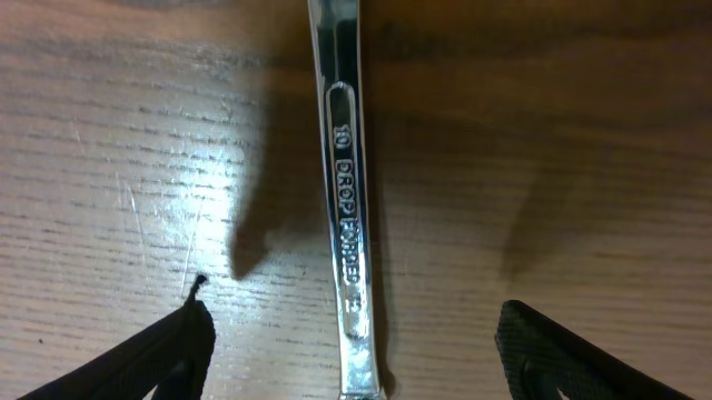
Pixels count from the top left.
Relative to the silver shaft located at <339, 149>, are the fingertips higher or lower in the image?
Lower.

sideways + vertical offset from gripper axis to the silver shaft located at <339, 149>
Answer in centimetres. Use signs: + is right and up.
[-0.3, 4.6]

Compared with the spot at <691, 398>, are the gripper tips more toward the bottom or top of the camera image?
Top.

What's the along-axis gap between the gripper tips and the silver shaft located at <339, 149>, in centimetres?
1.0

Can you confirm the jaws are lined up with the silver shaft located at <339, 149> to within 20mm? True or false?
False.

